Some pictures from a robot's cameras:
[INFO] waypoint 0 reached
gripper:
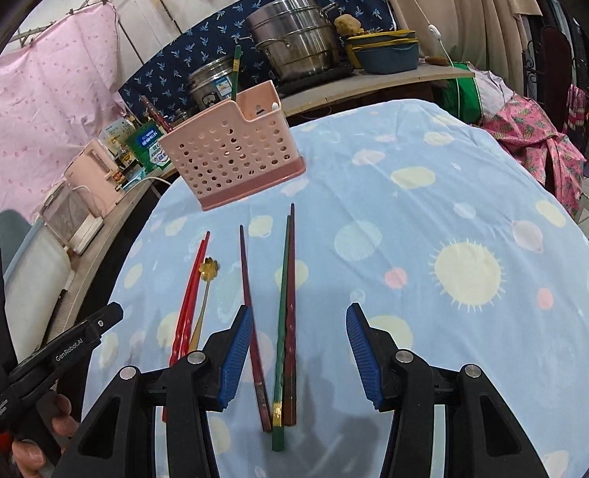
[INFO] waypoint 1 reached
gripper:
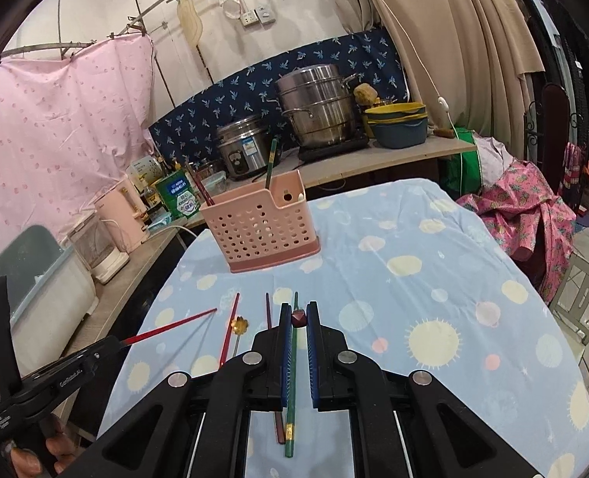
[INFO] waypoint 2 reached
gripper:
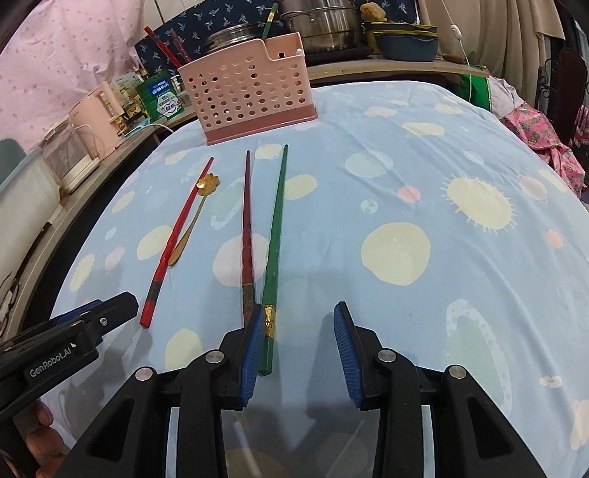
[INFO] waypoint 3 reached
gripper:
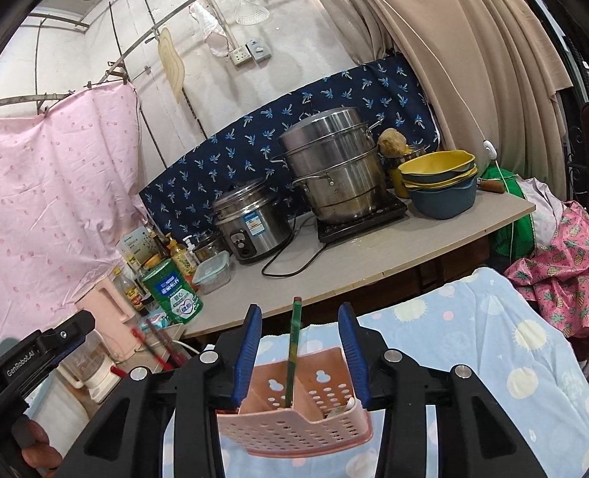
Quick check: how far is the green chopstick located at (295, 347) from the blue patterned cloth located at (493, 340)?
11.8 in
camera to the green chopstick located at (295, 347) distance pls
8.3 in
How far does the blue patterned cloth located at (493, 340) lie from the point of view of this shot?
9.6 in
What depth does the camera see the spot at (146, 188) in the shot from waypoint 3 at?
42.5 in
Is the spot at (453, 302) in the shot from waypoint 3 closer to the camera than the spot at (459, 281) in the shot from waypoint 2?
No
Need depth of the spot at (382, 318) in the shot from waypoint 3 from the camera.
16.0 in
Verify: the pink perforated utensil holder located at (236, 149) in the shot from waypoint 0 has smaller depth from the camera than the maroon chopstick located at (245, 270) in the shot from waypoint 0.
No
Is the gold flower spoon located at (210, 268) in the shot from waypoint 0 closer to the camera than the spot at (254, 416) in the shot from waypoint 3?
No
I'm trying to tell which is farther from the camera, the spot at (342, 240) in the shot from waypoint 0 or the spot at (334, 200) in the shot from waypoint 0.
The spot at (334, 200) in the shot from waypoint 0
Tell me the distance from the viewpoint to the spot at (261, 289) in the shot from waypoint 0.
8.9 in
